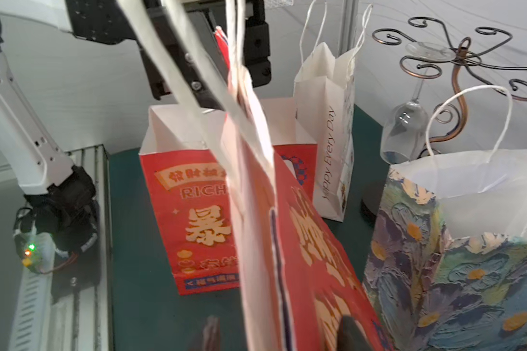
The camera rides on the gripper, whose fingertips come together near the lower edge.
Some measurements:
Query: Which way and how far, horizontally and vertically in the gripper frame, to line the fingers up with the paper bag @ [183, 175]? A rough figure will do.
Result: It's 11cm left and 11cm down in the gripper's frame.
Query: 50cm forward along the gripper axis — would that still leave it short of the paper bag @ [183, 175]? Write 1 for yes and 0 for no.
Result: 0
